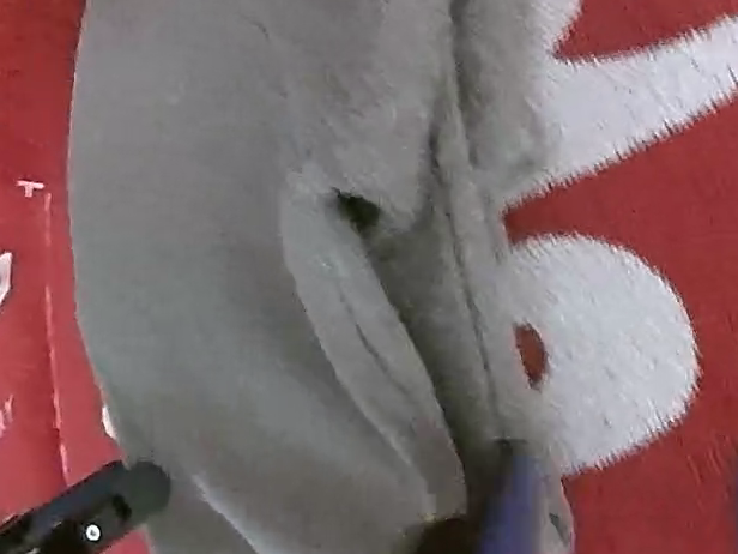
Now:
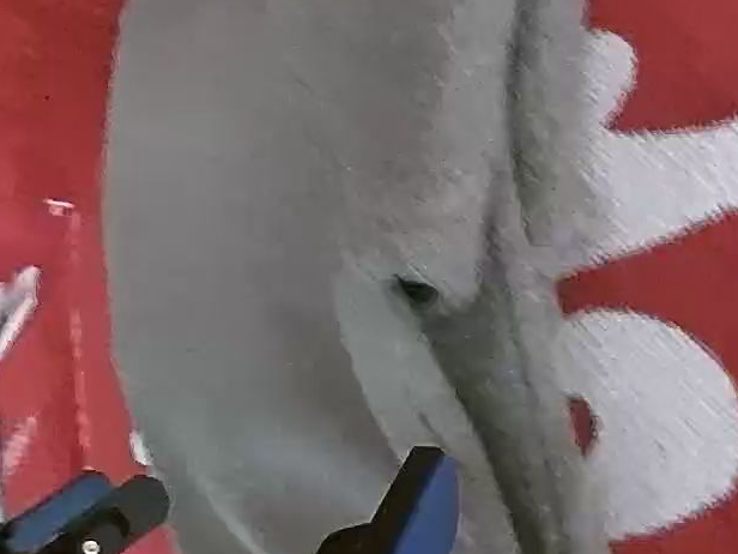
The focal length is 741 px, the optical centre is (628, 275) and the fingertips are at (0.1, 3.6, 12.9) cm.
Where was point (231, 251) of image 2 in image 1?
[189, 199]
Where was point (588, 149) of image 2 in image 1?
[535, 75]
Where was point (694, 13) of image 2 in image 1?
out of view
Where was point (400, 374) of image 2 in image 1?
[342, 295]
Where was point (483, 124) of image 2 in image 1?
[425, 43]
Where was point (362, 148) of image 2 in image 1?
[307, 74]
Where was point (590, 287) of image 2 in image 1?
[537, 213]
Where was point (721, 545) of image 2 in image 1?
[673, 471]
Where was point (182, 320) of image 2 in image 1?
[142, 277]
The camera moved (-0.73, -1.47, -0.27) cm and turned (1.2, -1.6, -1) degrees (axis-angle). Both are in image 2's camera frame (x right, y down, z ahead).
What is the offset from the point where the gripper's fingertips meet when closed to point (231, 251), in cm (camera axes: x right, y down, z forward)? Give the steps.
Same point in image 1: (189, 199)
Lens distortion: too large to triangulate
Depth by eye ≈ 21.7 cm
Right of the camera ≈ -13.0 cm
Down from the camera ≈ -0.8 cm
From the fingertips = (right, down, depth) − fingertips = (-13.0, -0.8, 21.7) − (0.1, 3.6, 12.9) = (-13.1, -4.4, 8.8) cm
Between the fingers? no
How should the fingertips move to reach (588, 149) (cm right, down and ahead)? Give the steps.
Same point in image 1: (535, 75)
Lens distortion: too large to triangulate
Depth by eye ≈ 18.5 cm
Right of the camera = (x − centre x) × depth / focal length = (588 − 628) × 18.5 / 741 = -1.0 cm
Down from the camera = (y − centre y) × depth / focal length = (149 − 275) × 18.5 / 741 = -3.1 cm
From the fingertips = (right, down, depth) − fingertips = (-1.0, -3.1, 18.5) − (0.1, 3.6, 12.9) = (-1.1, -6.7, 5.6) cm
Between the fingers? no
